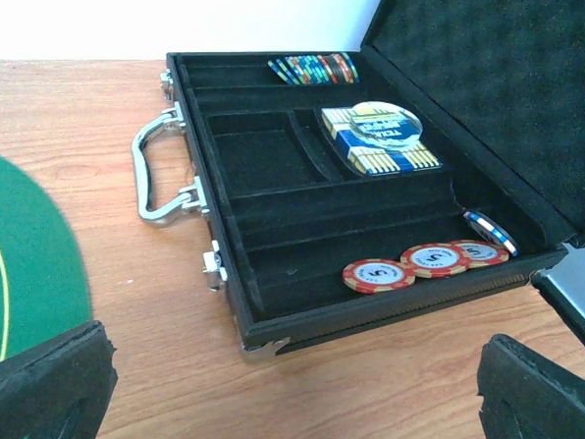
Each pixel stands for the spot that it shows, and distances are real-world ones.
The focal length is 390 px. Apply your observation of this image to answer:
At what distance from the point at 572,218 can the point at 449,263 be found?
90 millimetres

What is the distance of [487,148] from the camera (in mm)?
289

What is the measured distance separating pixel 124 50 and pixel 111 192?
0.215 m

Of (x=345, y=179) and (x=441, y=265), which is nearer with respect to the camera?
(x=441, y=265)

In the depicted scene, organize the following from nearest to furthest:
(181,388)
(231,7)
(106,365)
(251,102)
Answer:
(106,365) < (181,388) < (251,102) < (231,7)

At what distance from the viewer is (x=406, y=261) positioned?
231 mm

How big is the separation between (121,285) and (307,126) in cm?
19.5

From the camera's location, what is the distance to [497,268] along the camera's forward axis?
221 millimetres

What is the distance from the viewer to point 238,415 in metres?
0.173

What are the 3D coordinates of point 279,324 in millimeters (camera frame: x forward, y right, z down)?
(176, -6, 48)

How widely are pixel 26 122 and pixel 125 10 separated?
0.494 ft

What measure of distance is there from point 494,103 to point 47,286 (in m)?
0.318

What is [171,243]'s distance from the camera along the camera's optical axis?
0.788 ft

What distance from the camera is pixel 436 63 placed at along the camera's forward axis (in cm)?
33.3

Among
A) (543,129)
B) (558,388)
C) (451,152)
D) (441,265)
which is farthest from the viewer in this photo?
(451,152)

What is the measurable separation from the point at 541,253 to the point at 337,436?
163mm

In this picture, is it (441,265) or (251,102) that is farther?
(251,102)

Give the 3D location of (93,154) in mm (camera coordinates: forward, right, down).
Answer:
(291, -151, -49)

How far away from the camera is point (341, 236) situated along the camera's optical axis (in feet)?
0.768

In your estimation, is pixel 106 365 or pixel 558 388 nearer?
pixel 558 388

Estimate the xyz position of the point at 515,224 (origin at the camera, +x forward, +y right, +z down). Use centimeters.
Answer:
(24.8, 14.6, 0.3)

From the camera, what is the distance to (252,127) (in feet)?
1.029

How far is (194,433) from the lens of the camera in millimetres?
165
